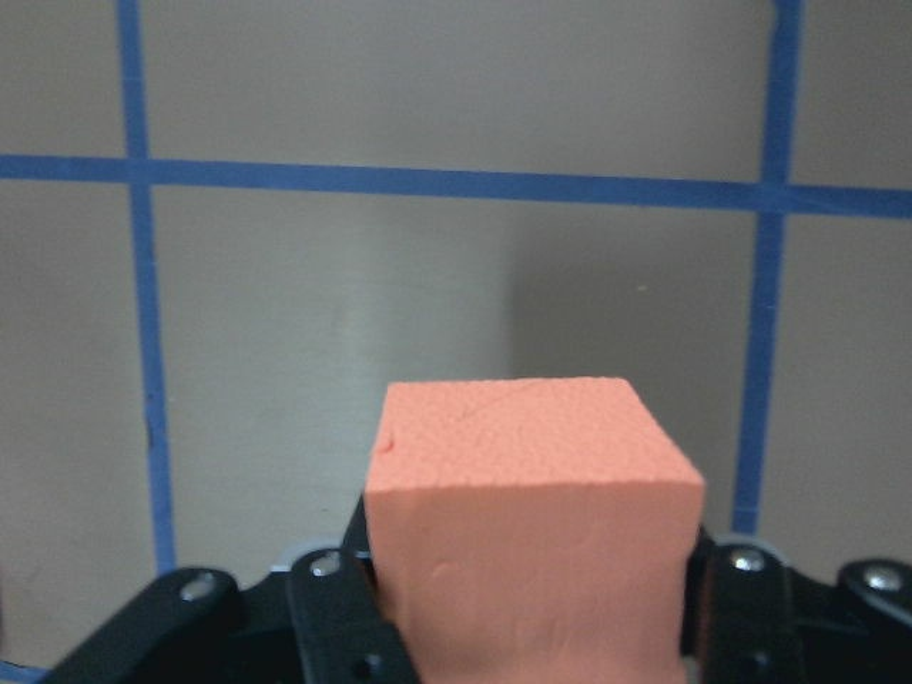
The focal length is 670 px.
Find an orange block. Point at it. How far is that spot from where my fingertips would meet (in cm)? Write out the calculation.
Where the fingertips would meet: at (515, 501), depth ≈ 15.9 cm
Orange block: at (533, 505), depth ≈ 11.5 cm
Forward = object depth − fingertip depth = 11.5 − 15.9 = -4.4 cm
Right of the fingertips ≈ 0.0 cm
Down from the fingertips ≈ -1.0 cm
Straight-line distance = √(forward² + right² + down²) = √((-4.4)² + 0.0² + (-1.0)²) = 4.5 cm
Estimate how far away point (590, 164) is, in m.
0.240
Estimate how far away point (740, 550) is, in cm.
11.0
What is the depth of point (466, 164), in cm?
24.6
